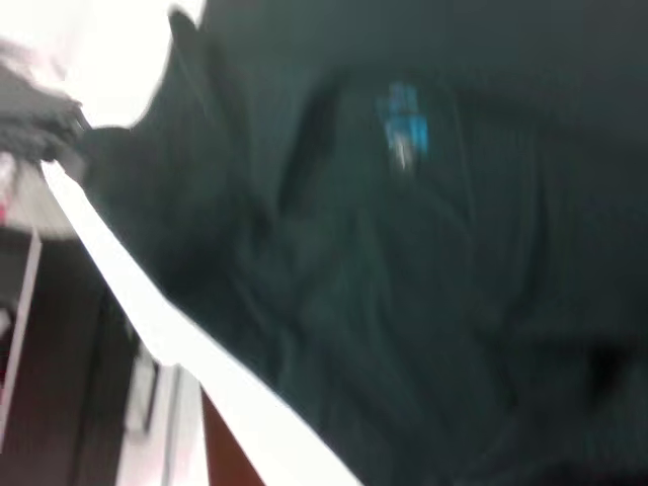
- What's the distance to the spot at pixel (532, 62) from the camera position?
- That's 29.3 centimeters.
- How do the spot at pixel (479, 41) and the spot at pixel (630, 60) compare, which is closer to the camera?
- Looks like the spot at pixel (630, 60).
- The spot at pixel (532, 62) from the spot at pixel (479, 41), distance?
- That's roughly 3.7 centimeters.
- Can you measure the spot at pixel (484, 25) to the spot at pixel (630, 60)?
- Estimated: 8.3 centimeters.
- Depth to the spot at pixel (484, 25), please.
- Estimated at 31.8 centimeters.
